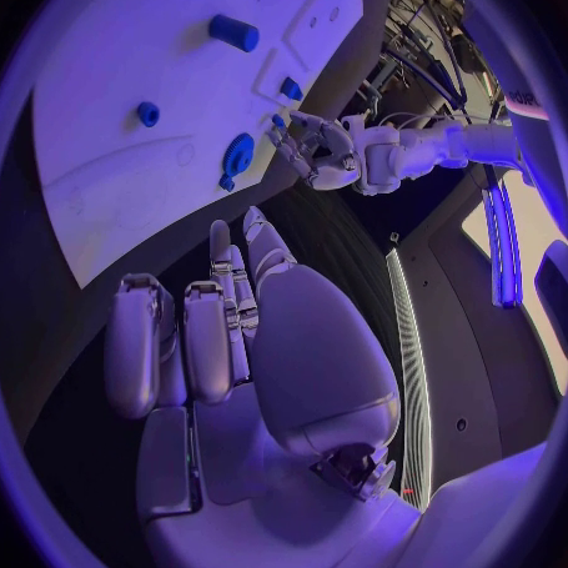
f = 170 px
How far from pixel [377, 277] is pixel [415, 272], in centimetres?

78

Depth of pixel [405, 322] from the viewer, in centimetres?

188

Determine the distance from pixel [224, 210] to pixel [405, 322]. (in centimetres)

239

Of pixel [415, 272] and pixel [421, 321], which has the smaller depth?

pixel [421, 321]

